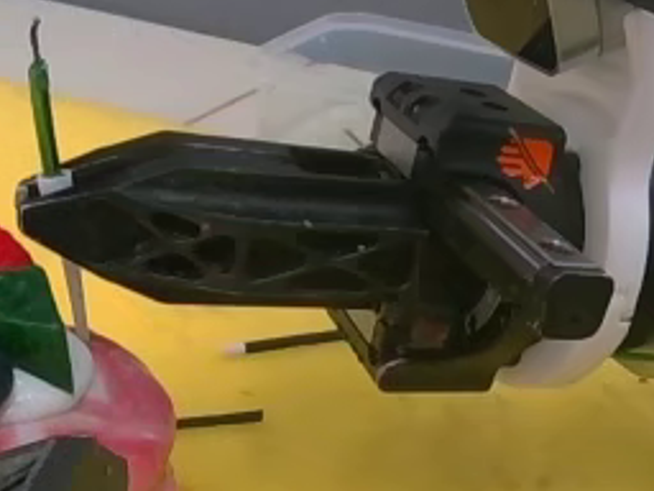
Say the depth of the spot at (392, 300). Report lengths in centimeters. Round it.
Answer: 20
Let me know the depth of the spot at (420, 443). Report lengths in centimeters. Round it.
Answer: 30
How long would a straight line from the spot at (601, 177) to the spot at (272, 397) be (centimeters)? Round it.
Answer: 15
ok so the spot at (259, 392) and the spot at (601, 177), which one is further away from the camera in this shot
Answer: spot at (259, 392)
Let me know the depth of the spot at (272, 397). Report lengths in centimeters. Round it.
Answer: 31
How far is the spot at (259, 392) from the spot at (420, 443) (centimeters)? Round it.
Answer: 5
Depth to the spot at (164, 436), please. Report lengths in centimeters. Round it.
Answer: 19
